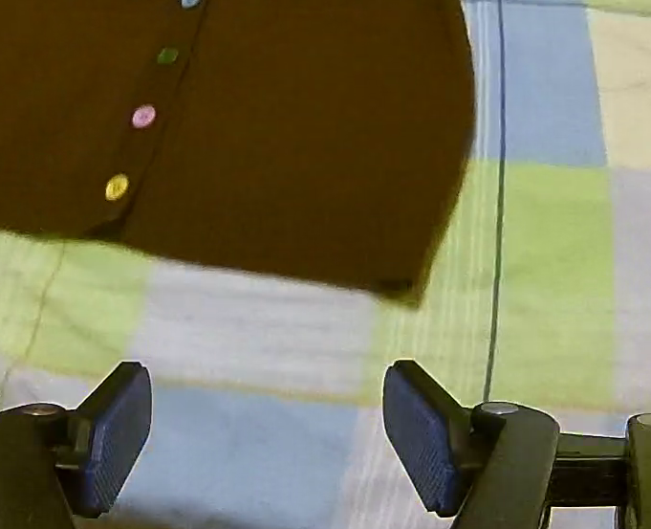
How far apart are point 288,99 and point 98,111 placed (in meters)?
0.144

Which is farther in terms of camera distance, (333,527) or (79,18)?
(79,18)

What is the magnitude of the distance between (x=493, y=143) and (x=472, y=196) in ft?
0.155

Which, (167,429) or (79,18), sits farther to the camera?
(79,18)

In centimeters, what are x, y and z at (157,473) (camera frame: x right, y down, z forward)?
(-9.5, 12.1, 39.3)

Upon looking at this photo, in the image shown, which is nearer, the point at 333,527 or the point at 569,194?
the point at 333,527

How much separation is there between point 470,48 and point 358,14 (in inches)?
3.62

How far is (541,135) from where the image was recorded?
481mm

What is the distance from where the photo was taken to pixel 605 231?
1.452 ft

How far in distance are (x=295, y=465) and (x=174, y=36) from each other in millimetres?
348

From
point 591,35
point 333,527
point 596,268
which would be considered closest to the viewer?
point 333,527

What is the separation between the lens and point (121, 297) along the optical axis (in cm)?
44.7

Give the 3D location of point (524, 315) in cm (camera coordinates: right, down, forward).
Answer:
(12.0, 3.1, 42.1)

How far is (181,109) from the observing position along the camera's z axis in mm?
506

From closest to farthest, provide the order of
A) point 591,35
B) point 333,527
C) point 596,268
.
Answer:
point 333,527 < point 596,268 < point 591,35

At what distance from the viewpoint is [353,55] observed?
52.0cm

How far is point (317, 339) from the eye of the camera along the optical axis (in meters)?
0.425

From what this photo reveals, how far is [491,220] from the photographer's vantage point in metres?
0.453

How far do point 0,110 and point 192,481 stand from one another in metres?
0.337

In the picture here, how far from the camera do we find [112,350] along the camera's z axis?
0.430m

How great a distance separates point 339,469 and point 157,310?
0.151m

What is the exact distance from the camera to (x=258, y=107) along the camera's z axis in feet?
1.647

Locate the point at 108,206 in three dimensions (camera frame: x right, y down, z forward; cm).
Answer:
(-14.7, -3.9, 47.0)
